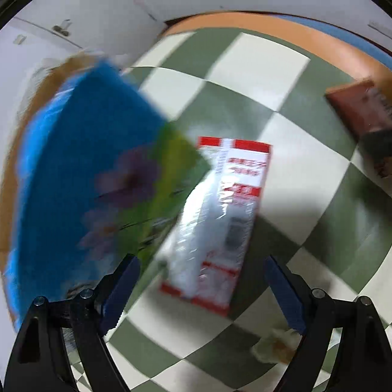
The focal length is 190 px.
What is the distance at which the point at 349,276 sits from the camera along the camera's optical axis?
0.327 feet

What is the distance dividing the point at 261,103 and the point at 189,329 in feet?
0.706

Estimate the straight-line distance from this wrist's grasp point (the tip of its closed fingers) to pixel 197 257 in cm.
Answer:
2.0

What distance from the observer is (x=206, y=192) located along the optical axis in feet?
0.487

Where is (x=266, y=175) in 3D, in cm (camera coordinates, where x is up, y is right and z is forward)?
(1.6, 5.4, 13.4)

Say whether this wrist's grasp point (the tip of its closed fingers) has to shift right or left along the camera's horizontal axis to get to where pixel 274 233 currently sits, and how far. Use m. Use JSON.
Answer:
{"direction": "right", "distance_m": 0.056}

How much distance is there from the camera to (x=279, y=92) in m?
0.132

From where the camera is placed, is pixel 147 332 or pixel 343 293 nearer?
pixel 343 293

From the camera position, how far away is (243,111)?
0.475 ft

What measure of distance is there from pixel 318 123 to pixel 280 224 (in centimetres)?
8.9

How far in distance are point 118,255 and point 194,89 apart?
16.5cm

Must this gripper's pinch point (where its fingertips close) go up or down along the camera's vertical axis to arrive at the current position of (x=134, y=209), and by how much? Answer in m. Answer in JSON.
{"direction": "up", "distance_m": 0.033}

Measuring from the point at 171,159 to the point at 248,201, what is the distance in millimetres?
67

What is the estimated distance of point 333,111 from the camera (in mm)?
112

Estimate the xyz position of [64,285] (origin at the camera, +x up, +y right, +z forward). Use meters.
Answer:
(-0.052, -0.080, 0.080)

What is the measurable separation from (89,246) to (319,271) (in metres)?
0.159

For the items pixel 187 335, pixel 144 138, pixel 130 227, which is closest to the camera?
pixel 144 138

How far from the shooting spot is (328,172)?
0.115 metres

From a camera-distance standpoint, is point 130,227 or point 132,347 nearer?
point 130,227

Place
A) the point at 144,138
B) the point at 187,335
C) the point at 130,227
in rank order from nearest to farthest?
the point at 144,138 < the point at 130,227 < the point at 187,335

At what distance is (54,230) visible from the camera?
0.206 ft

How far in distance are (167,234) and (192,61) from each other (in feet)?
0.626

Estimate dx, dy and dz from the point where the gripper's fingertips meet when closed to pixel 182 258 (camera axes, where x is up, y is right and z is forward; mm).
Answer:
(-12, -15, 21)

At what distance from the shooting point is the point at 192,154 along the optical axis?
12.1cm

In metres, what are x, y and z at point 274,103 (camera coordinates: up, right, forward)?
(0.080, 0.066, 0.134)

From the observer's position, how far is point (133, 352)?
160mm

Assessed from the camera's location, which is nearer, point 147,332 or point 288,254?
point 288,254
